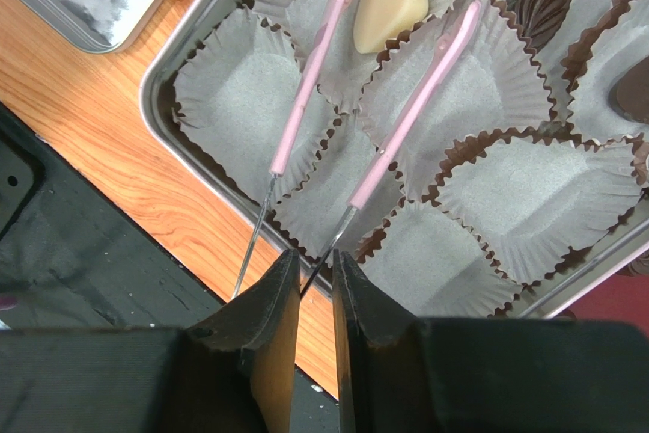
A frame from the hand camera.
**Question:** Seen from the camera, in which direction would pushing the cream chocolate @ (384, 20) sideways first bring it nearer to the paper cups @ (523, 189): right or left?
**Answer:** Right.

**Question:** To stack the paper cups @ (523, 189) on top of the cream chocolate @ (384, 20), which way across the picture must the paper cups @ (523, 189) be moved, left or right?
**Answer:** Left.

